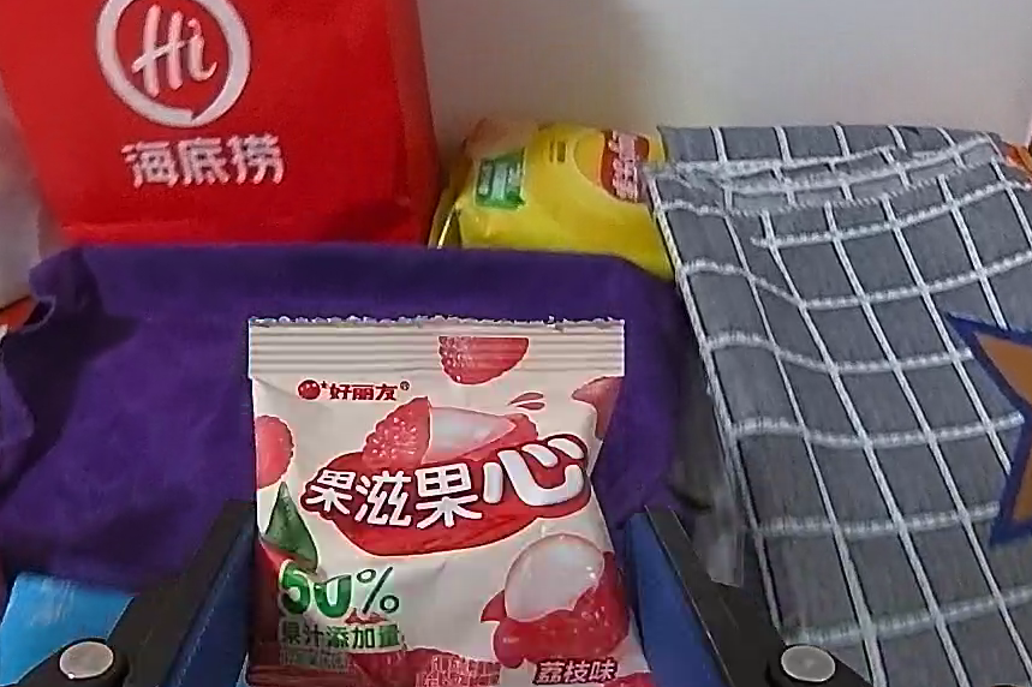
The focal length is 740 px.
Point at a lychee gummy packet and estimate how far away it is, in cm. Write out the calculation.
Location: (435, 581)
Edges: (260, 536), (608, 533)
Size in pixels = √((608 − 260)² + (536 − 533)²) = 348 px
True size ≈ 5.2 cm
Depth = focal length × true size ÷ size in pixels = 740 × 5.2 ÷ 348 = 11.1 cm
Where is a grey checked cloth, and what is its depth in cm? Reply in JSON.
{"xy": [823, 251], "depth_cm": 35.6}
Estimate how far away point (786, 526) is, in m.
0.236
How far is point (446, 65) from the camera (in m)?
0.436
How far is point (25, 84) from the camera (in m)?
0.339
